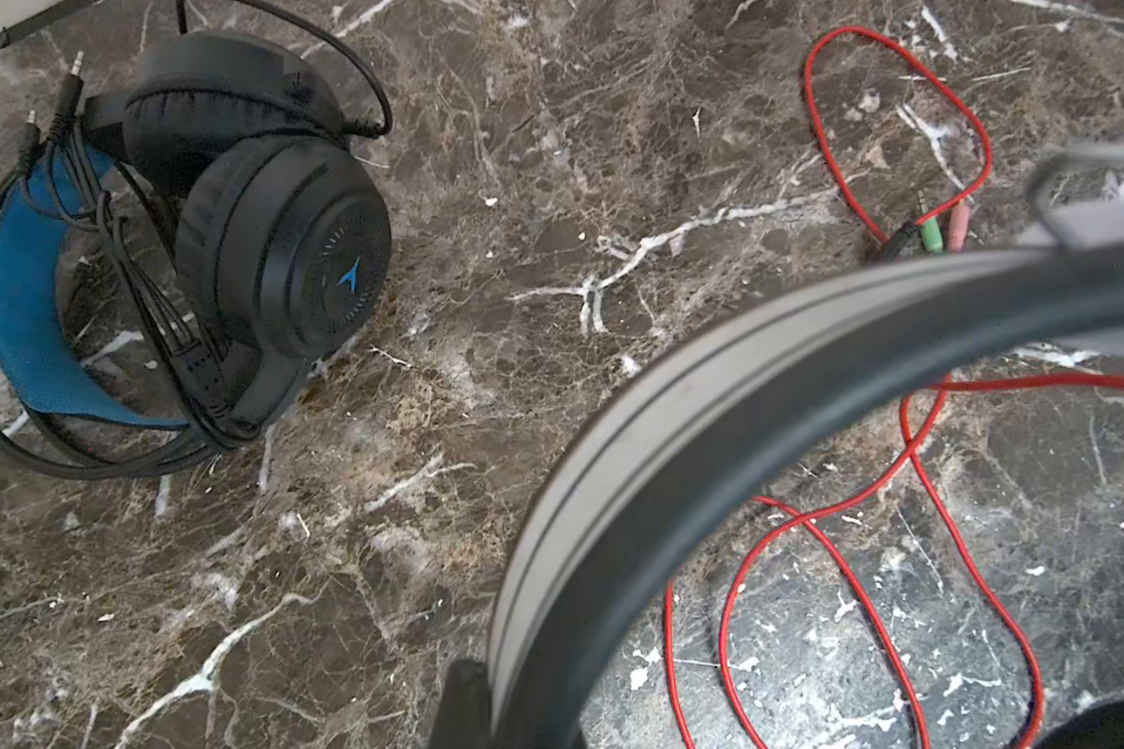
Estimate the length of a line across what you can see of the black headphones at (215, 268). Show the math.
Physical size ≈ 17.6 cm
Opposite edges: (17, 164), (348, 338)
Size in the image = √((348 - 17)² + (338 - 164)²) = 374 px
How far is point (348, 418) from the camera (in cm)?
31.6
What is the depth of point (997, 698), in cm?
29.3
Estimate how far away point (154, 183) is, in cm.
29.0
